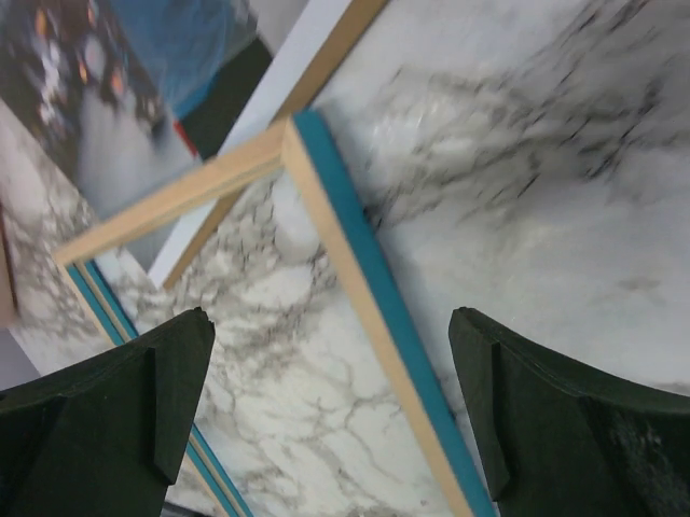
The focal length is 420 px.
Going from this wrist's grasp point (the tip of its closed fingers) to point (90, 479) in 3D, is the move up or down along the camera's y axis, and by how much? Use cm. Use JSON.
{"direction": "down", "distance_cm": 2.1}

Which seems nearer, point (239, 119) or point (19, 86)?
point (239, 119)

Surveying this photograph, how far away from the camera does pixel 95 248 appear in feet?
1.096

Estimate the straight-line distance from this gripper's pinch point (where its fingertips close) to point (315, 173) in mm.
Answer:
73

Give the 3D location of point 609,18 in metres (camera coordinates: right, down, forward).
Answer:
(0.084, -0.078, 0.135)

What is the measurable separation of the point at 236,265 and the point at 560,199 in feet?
0.675

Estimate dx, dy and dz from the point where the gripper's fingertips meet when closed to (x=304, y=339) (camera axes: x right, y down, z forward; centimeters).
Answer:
(-2.4, 3.4, 14.0)

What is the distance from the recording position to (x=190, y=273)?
1.070 ft

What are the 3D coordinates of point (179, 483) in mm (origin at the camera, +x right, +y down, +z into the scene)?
(-231, 305, 575)

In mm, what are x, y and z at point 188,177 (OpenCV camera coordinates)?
(-90, -47, 236)

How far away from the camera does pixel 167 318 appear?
14.93 inches

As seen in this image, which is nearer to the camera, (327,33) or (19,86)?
(327,33)

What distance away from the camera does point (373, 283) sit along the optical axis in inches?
8.29

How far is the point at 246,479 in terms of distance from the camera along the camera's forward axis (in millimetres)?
449

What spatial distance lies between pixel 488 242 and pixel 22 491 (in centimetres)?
17.4

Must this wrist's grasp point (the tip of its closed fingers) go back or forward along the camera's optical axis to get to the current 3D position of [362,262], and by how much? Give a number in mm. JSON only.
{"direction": "forward", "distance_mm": 57}

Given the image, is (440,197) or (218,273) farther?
(218,273)

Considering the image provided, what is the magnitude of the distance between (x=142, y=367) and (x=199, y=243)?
21.3 centimetres

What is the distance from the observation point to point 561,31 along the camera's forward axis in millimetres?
142

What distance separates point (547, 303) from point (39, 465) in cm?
18.4

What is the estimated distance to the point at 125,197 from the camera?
31.6 centimetres

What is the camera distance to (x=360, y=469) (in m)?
0.324

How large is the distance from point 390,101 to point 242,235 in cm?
13.7

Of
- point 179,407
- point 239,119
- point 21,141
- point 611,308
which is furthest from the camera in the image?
point 21,141

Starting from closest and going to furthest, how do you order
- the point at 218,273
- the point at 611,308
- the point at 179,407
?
the point at 179,407
the point at 611,308
the point at 218,273

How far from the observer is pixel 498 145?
0.556 ft

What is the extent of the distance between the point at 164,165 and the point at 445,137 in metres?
0.189
